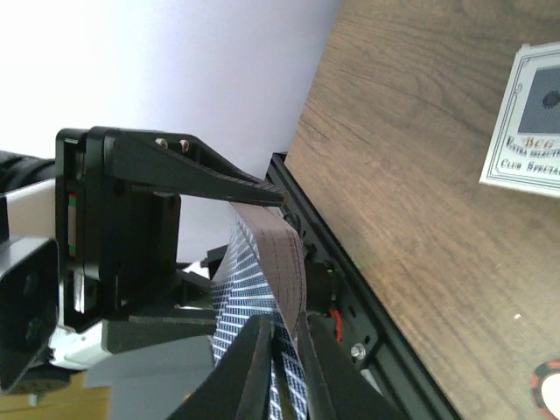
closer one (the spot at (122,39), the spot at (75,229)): the spot at (75,229)
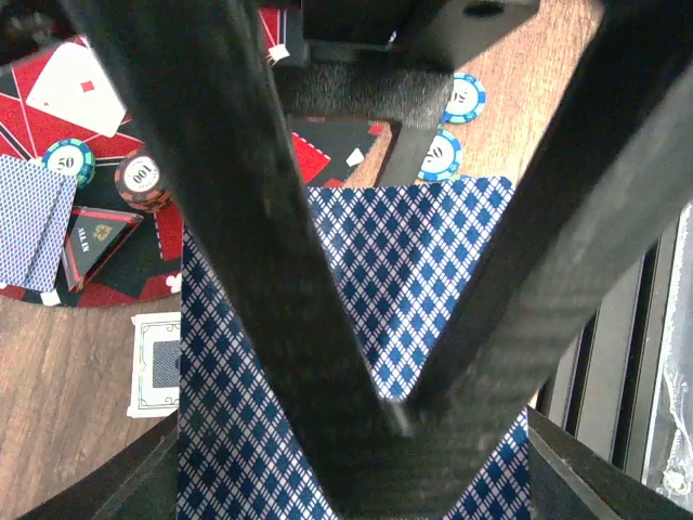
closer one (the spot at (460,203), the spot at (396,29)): the spot at (460,203)
